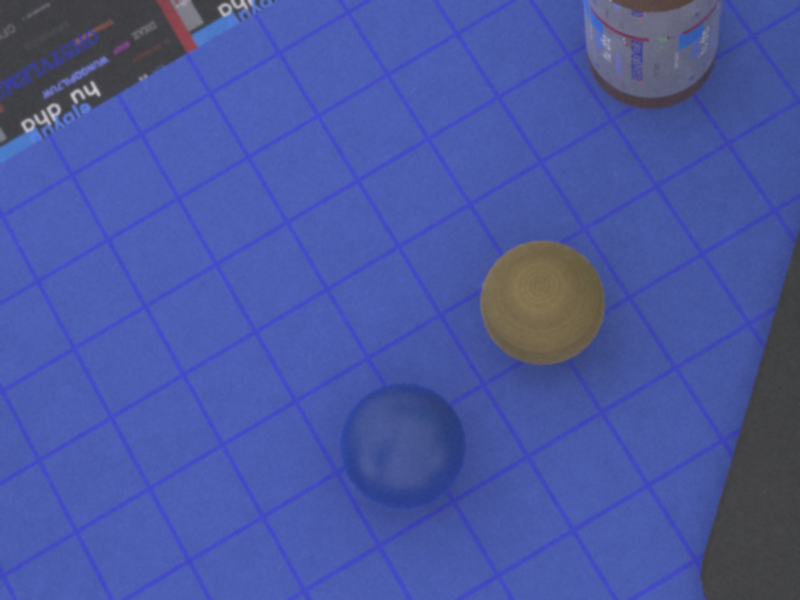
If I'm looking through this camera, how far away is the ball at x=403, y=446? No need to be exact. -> about 0.81m
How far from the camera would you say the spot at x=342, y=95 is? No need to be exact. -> about 0.91m
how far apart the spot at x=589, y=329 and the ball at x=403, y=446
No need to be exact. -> about 0.10m
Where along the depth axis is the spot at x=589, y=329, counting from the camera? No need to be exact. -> about 0.83m
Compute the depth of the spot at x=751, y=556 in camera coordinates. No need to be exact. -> about 0.82m
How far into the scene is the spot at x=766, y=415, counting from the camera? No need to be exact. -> about 0.84m
